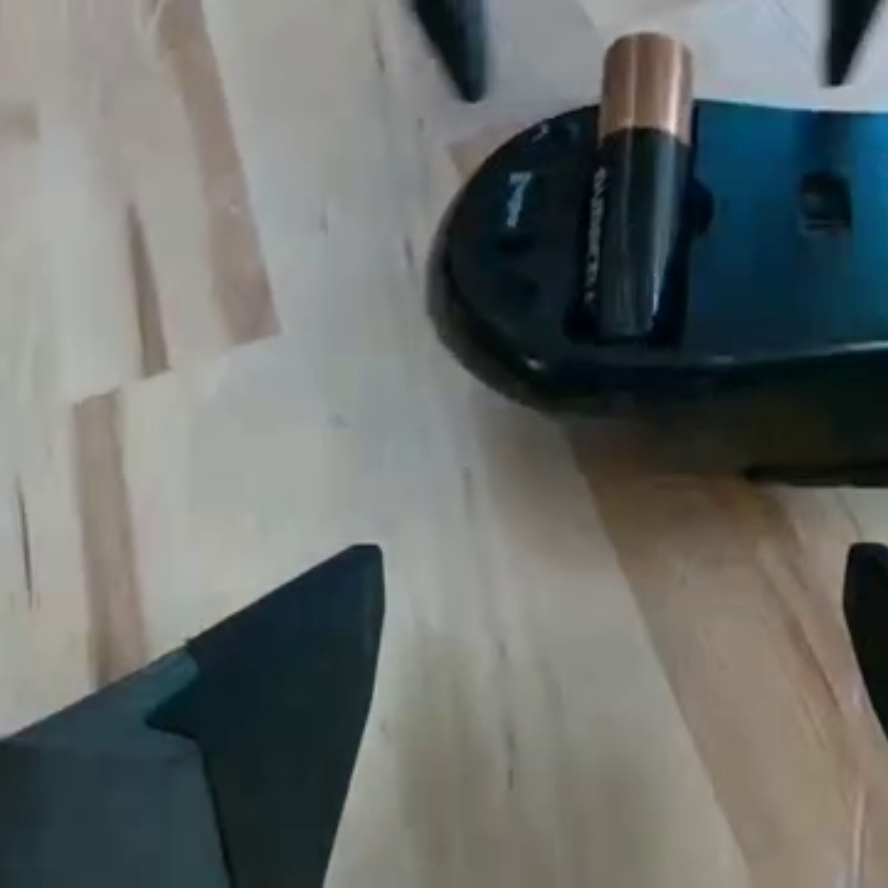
From the viewpoint of someone looking out from the camera, is the dark computer mouse on their right or left?
Options: left | right
right
With pixel rows counted downward from the top edge, which has the larger row number, the dark computer mouse or the copper-tipped dark battery @ (645, 109)?
Options: the copper-tipped dark battery | the dark computer mouse
the dark computer mouse
Which direction, left or right, should a viewer glance to move from the copper-tipped dark battery @ (645, 109) over to the dark computer mouse in this picture?
Options: left | right
right
A caption banner slides in from one edge of the photo. From which edge, bottom or top, must it come to cover the dark computer mouse before the copper-tipped dark battery @ (645, 109)?
Options: top | bottom
bottom
Placing a thin print of this photo face up on a lightbox and looking down, which side would the copper-tipped dark battery @ (645, 109) appear on: right or left?
Options: left | right
right
